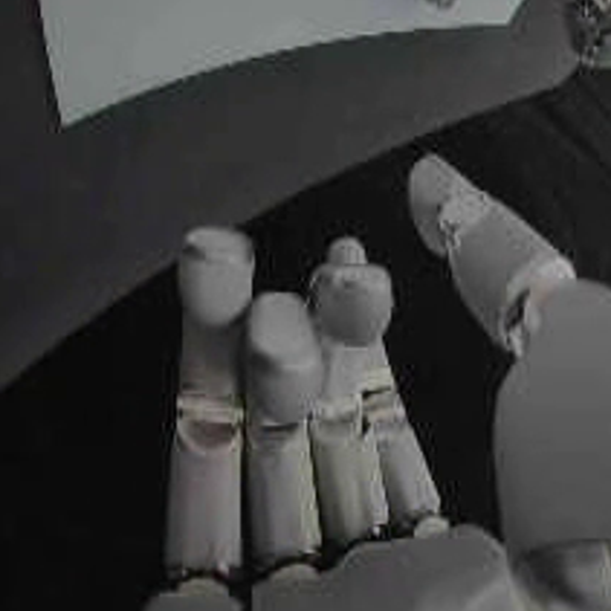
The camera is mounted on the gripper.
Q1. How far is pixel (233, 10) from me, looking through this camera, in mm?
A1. Depth: 180 mm.

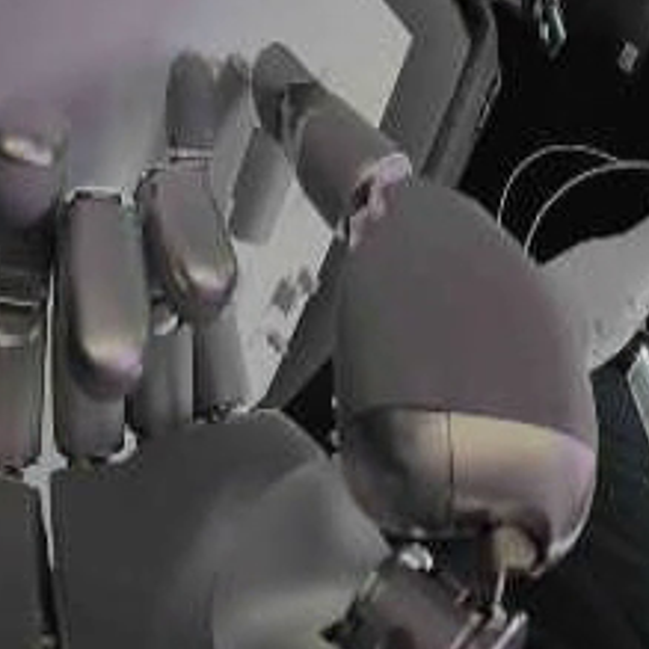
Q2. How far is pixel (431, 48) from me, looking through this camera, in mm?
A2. Depth: 402 mm.

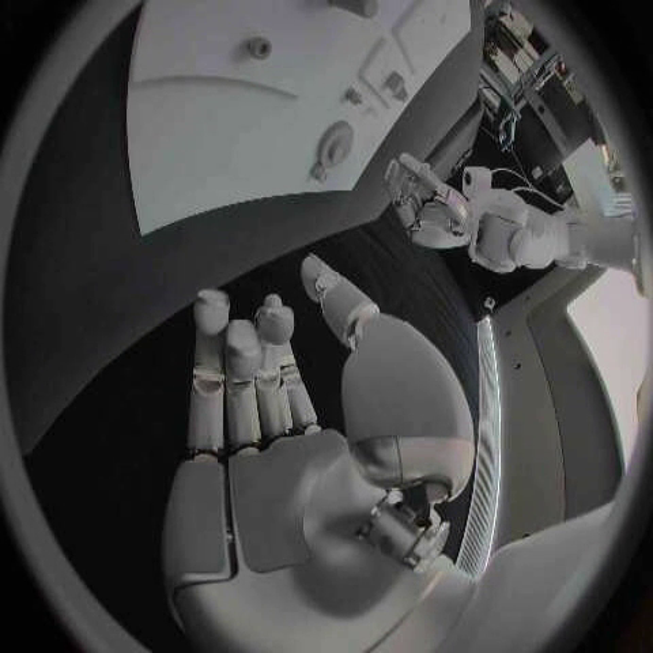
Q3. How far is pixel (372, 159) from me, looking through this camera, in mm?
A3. Depth: 335 mm.

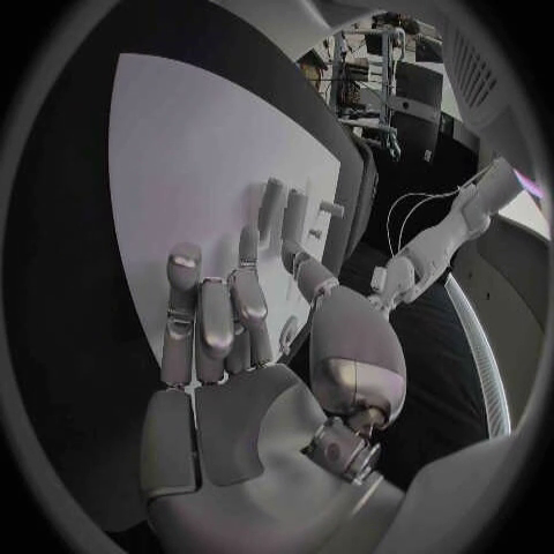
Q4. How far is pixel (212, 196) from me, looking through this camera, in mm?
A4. Depth: 107 mm.

